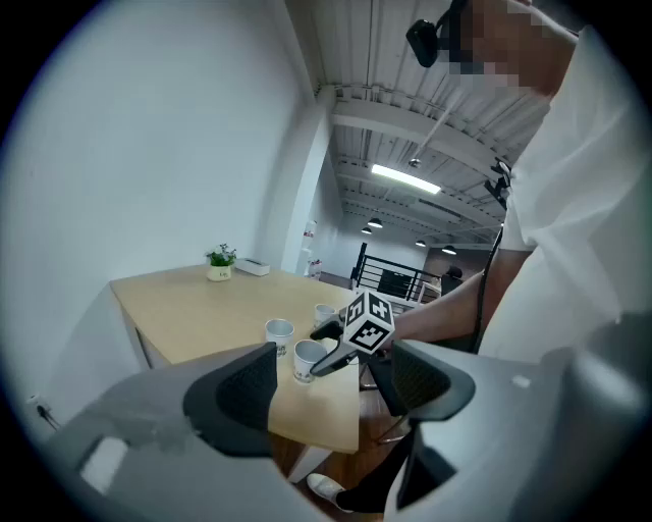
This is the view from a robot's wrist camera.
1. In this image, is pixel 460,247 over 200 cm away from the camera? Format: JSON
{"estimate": true}
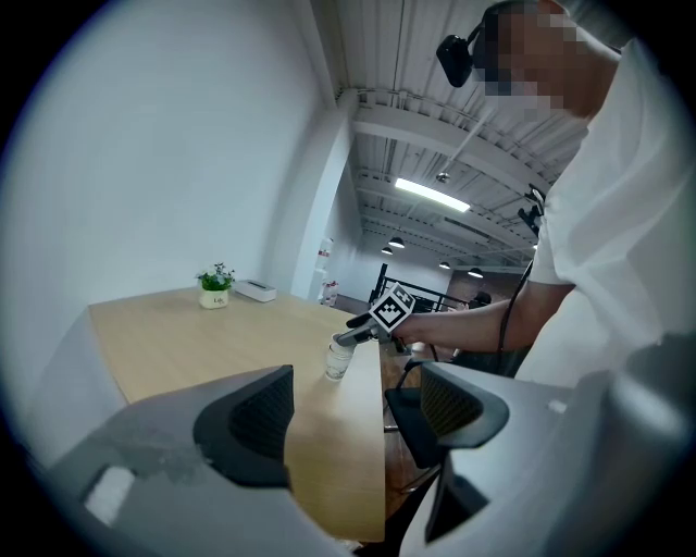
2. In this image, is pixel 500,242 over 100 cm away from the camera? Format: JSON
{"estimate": true}
